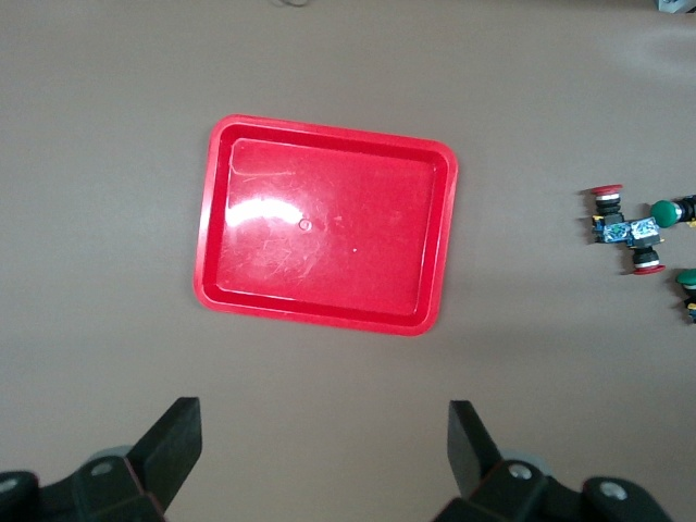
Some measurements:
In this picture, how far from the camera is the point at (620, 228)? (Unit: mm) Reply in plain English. Looking through the camera, the point at (620, 228) is about 575 mm away.
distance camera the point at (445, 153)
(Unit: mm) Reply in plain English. From the lens, the point at (445, 153) is about 560 mm away.
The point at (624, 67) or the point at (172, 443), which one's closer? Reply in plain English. In this photo, of the point at (172, 443) and the point at (624, 67), the one closer to the camera is the point at (172, 443).
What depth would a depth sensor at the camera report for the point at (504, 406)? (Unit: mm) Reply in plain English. Looking through the camera, the point at (504, 406) is about 610 mm away.
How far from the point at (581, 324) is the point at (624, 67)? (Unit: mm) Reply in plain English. The Euclidean distance from the point at (624, 67) to the point at (581, 324) measures 369 mm.
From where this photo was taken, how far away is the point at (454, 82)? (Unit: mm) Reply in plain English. From the viewpoint of this photo, the point at (454, 82) is 586 mm away.
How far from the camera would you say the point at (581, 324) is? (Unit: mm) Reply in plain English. Looking through the camera, the point at (581, 324) is about 607 mm away.
